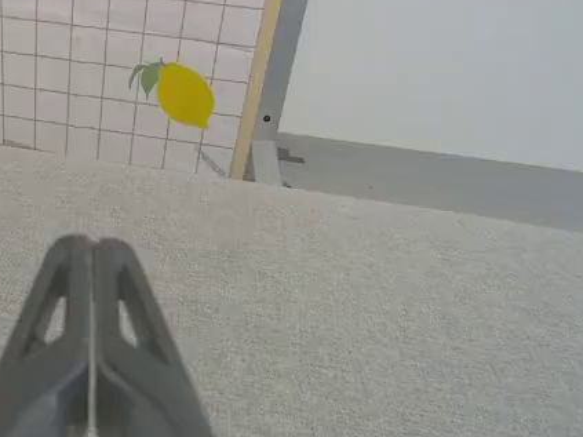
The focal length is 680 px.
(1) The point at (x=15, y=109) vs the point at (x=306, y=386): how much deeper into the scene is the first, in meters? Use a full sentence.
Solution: Taking the point at (x=306, y=386) as the reference, the point at (x=15, y=109) is farther away by 0.624 m.
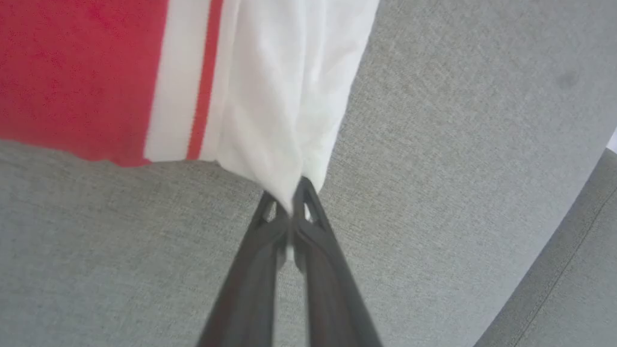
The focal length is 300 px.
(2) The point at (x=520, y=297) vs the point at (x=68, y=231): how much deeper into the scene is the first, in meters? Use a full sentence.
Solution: Taking the point at (x=68, y=231) as the reference, the point at (x=520, y=297) is farther away by 0.268 m.
